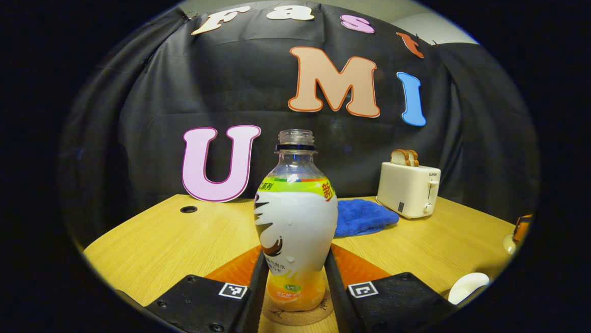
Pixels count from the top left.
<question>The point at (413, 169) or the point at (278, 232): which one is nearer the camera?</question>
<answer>The point at (278, 232)</answer>
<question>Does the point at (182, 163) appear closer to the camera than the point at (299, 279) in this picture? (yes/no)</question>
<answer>No</answer>
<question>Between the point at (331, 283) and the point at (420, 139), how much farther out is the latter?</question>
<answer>About 45.7 centimetres</answer>
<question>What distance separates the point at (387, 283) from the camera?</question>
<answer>About 5.2 centimetres</answer>
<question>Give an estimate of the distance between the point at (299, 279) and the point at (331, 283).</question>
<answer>About 2.5 centimetres</answer>
